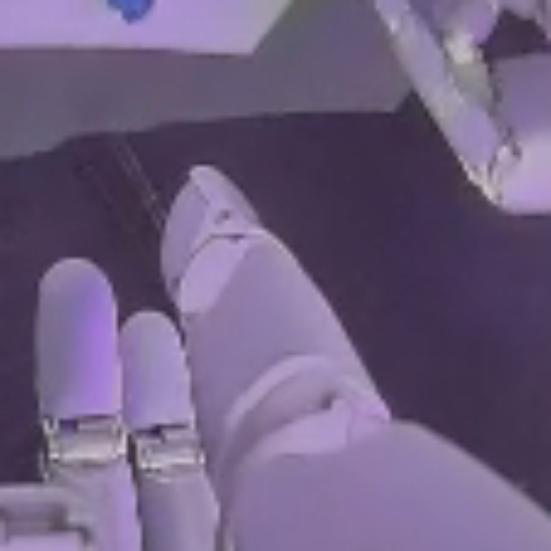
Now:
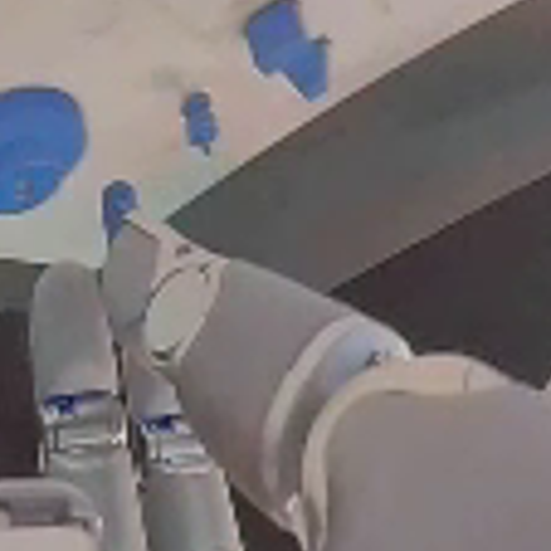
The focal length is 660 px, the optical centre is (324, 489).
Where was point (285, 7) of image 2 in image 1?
out of view
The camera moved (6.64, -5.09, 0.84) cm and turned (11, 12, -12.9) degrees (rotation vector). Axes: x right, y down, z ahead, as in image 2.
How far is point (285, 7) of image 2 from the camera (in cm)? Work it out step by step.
Match in image 1: out of view, so can't triangulate
Estimated depth ~ 22.6 cm
